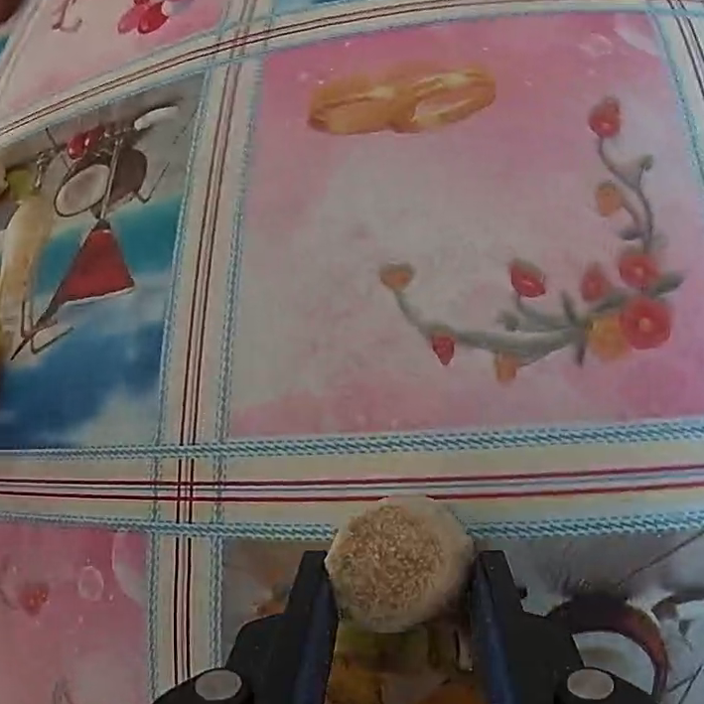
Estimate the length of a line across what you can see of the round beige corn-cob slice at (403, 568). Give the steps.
Actual size: about 2.5 cm
Edge pixels: (383, 501), (420, 624)
Size in the image = sqrt((420 - 383)^2 + (624 - 501)^2) = 128 px
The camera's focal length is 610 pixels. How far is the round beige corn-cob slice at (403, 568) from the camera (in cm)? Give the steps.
Distance from the camera = focal length * actual size / size in the image = 610 * 2.5 / 128 = 11.9 cm
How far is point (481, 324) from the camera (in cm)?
14.1
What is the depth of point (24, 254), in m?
0.181
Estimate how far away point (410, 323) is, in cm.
14.4
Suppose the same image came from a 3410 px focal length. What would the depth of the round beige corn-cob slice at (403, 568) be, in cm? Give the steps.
Distance from the camera = focal length * actual size / size in the image = 3410 * 2.5 / 128 = 66.6 cm
